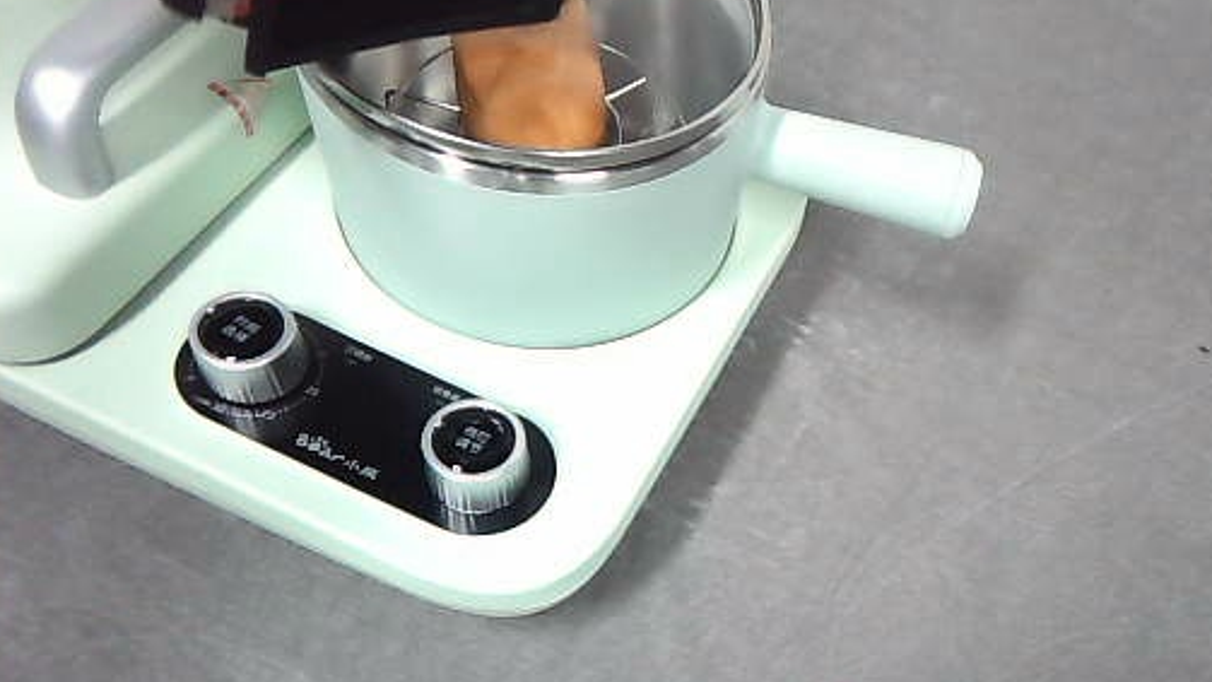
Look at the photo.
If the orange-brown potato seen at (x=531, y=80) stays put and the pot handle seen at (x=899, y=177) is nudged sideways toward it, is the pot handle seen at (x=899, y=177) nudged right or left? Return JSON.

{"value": "left"}

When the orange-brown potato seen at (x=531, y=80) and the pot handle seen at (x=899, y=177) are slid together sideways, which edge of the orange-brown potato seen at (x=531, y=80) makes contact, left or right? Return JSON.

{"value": "right"}

